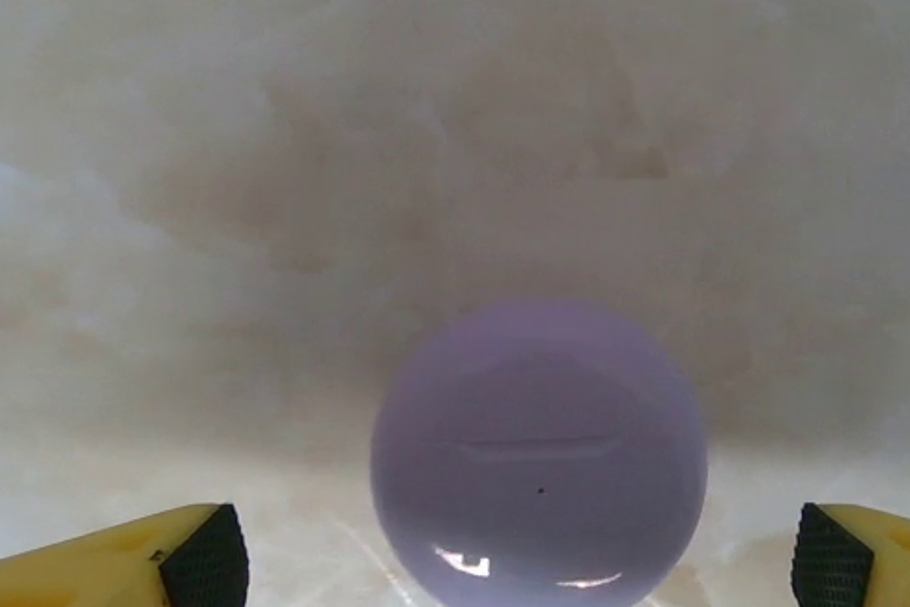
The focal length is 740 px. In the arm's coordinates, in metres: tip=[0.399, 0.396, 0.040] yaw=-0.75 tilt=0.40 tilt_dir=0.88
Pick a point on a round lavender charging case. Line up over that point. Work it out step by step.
Round lavender charging case: at (540, 456)
Where the gripper would land: (523, 518)
Error right in the image ~ 0.002 m
Error up in the image ~ 0.008 m
Image right, in the arm's axes = (cos(yaw), sin(yaw)) = (cos(-0.75), sin(-0.75)) = (0.732, -0.682)
Image up, in the arm's axes = (-sin(yaw), cos(yaw)) = (0.682, 0.732)
Move = error right * image right + error up * image up = 0.002 * (0.732, -0.682) + 0.008 * (0.682, 0.732) = (0.007, 0.004) m
Goal = tip + move = (0.399, 0.396) + (0.007, 0.004) = (0.406, 0.400) m
Distance to move = sqrt(0.007**2 + 0.004**2) = 0.008 m
Lined up to begin with (within 0.02 m)? 0.008 < 0.02, so yes
